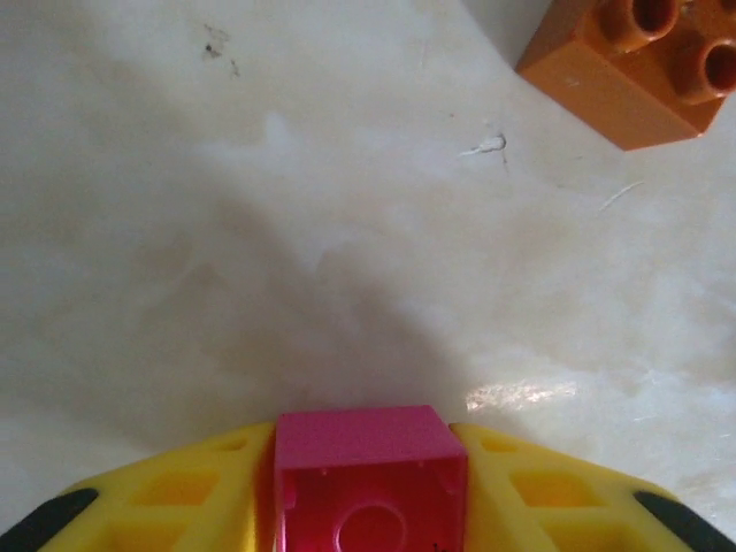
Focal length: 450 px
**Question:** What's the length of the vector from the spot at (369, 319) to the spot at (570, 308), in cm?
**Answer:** About 5 cm

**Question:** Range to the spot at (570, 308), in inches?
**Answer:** About 4 in

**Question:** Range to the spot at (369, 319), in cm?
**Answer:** About 9 cm

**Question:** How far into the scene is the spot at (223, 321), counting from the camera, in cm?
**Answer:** About 9 cm

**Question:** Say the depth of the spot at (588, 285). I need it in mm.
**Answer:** About 101 mm

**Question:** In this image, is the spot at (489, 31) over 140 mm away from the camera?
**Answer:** No

